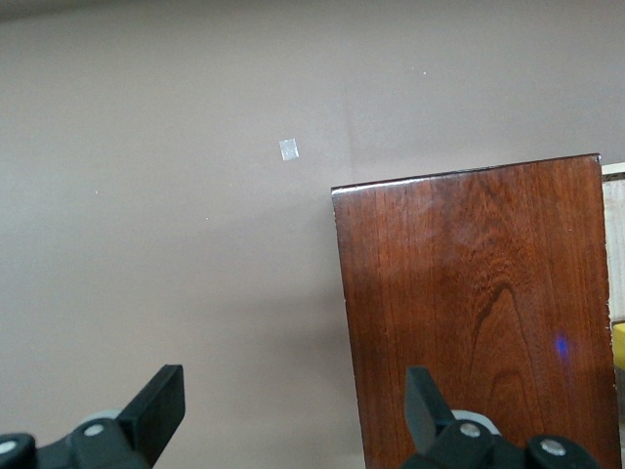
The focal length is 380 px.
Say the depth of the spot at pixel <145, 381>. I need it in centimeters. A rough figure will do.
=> About 61 cm
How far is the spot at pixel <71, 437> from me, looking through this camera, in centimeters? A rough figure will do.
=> About 10 cm
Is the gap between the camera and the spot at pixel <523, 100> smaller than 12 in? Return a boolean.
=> False
